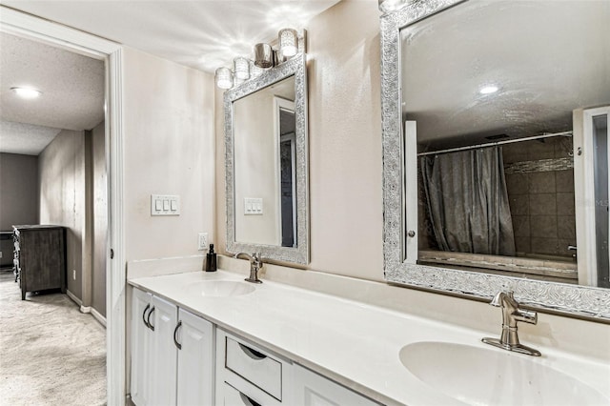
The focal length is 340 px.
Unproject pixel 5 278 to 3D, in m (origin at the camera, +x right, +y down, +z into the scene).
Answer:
(-5.16, 1.31, 5.82)

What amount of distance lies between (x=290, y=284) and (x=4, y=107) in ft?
11.3

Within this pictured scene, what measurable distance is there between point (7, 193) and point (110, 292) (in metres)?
6.56

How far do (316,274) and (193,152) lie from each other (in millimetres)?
1185

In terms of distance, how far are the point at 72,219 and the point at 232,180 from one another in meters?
3.38

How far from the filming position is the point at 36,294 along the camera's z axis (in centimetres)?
470

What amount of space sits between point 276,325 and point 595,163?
1017mm

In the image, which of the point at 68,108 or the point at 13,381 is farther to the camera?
the point at 68,108

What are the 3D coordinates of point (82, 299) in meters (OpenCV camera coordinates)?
(-2.59, 1.12, 3.93)

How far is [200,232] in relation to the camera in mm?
2188

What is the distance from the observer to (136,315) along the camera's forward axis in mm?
1818

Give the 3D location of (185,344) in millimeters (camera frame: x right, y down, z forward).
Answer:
(-489, 579, 1382)

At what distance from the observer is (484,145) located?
3.56ft

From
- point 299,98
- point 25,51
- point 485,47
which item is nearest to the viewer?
point 485,47

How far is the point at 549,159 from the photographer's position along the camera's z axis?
3.16 feet

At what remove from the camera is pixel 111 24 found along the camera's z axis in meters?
1.67

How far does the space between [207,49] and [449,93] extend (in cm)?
139

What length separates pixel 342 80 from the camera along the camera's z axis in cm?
149

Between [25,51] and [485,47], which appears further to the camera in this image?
[25,51]

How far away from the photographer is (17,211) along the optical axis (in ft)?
21.6

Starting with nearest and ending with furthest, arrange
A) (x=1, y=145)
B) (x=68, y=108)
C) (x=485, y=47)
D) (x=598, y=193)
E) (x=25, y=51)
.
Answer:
(x=598, y=193), (x=485, y=47), (x=25, y=51), (x=68, y=108), (x=1, y=145)

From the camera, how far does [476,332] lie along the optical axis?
3.43 ft

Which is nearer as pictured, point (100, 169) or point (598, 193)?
point (598, 193)
